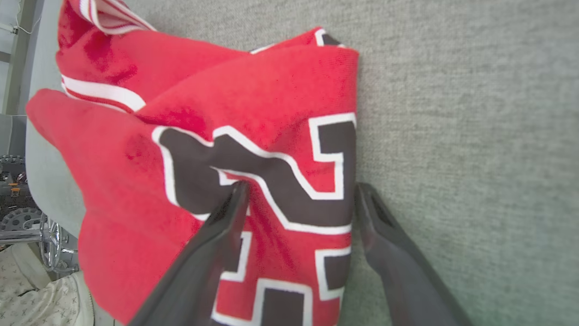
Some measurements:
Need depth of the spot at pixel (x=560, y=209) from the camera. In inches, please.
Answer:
2.6 in
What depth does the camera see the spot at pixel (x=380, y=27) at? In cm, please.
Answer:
8.9 cm
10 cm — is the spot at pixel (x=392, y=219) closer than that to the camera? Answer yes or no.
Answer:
yes
